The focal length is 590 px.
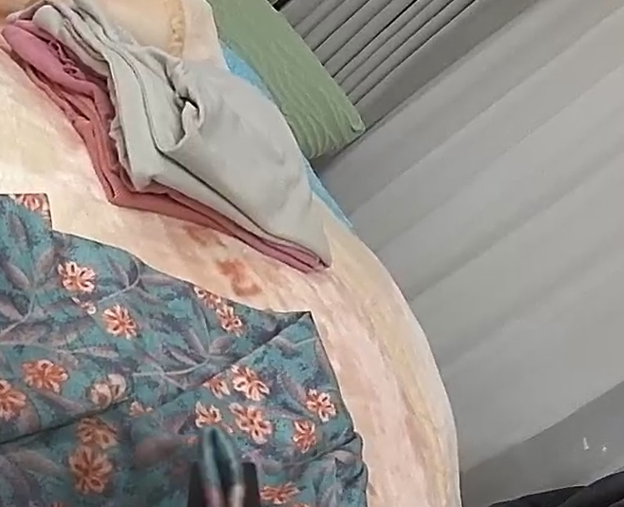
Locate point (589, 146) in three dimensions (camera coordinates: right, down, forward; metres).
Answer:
(0.537, -0.216, 1.023)

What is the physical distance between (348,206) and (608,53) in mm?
643

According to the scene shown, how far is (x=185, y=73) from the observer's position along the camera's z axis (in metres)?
0.367

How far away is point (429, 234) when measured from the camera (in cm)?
114.9

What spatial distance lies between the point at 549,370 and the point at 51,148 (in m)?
0.966

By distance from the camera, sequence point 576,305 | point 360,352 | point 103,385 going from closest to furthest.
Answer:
1. point 103,385
2. point 360,352
3. point 576,305

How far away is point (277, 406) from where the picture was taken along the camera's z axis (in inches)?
11.62

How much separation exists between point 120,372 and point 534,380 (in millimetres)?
964

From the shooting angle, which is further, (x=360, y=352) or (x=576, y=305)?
(x=576, y=305)

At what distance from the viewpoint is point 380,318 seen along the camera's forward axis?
22.19 inches

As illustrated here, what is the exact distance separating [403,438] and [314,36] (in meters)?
1.021

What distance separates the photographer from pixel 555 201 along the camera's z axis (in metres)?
1.047

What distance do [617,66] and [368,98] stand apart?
0.525 m

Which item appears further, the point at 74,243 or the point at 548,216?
the point at 548,216

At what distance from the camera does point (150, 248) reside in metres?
0.318

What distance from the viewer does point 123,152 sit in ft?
1.047

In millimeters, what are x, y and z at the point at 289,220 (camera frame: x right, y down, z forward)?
(-17, -25, 436)

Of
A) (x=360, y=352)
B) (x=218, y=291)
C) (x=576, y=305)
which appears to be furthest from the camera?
(x=576, y=305)

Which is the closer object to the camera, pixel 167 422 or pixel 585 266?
pixel 167 422

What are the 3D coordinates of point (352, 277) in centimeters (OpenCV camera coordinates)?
(4.1, 2.3, 58.1)

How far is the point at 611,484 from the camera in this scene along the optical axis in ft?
2.042

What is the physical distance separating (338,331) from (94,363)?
0.241 meters

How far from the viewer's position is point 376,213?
1.198 m
